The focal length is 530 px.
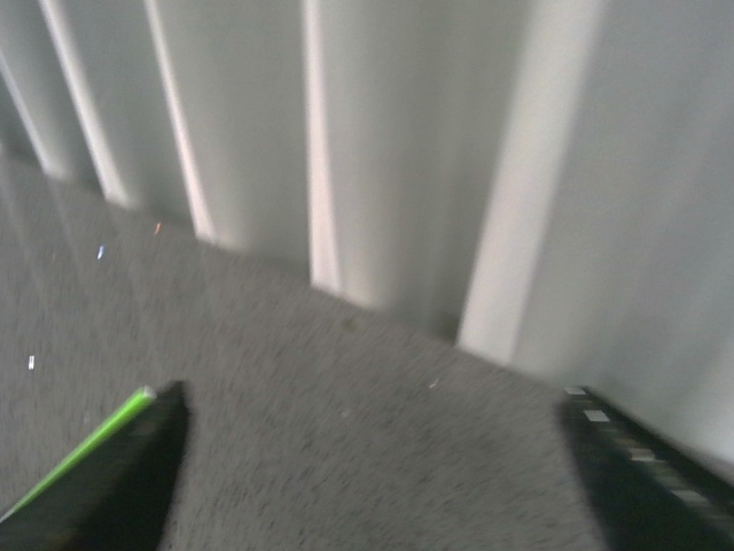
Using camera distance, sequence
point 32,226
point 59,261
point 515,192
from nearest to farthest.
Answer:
point 515,192, point 59,261, point 32,226

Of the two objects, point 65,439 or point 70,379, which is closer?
point 65,439

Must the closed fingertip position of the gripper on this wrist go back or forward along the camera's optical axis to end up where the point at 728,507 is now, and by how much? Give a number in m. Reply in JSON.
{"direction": "back", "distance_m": 0.030}

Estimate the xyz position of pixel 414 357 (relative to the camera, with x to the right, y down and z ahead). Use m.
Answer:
(0.035, 0.062, 0.404)

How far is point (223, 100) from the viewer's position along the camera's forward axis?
0.439 metres

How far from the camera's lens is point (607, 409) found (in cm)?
9.2

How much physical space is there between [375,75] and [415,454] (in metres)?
0.234

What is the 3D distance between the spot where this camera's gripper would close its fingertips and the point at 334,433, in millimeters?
257

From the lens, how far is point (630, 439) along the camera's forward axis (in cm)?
8.4

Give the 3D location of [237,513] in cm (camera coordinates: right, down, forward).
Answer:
(-7.4, 13.6, 29.6)

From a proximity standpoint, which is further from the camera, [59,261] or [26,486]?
[59,261]

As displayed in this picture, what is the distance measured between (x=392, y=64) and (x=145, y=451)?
0.298 metres

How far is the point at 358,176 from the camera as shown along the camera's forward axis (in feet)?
1.215

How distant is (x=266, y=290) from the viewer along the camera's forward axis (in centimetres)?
47.6

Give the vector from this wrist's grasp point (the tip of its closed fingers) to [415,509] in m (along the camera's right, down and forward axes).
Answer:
(0.027, 0.108, 0.201)

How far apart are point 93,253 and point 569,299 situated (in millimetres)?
449

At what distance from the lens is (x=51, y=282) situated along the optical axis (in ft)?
1.591

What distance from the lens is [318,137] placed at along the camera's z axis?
0.348 m

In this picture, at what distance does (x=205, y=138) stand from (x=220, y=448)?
27.3cm

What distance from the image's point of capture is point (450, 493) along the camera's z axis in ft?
1.018

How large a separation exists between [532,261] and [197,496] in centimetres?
24.3

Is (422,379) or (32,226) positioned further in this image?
(32,226)

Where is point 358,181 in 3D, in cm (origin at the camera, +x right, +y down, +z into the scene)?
(-0.7, -6.5, 37.4)

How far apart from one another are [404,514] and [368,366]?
0.392 feet

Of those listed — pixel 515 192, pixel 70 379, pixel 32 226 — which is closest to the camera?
pixel 515 192

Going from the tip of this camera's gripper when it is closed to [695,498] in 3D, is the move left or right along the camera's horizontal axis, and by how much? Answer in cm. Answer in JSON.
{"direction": "right", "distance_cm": 4.2}

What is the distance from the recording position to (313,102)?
32.6cm
